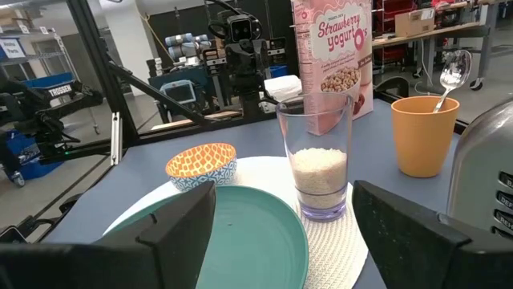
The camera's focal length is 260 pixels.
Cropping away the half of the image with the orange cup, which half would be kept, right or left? left
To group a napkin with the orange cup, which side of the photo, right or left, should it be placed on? right
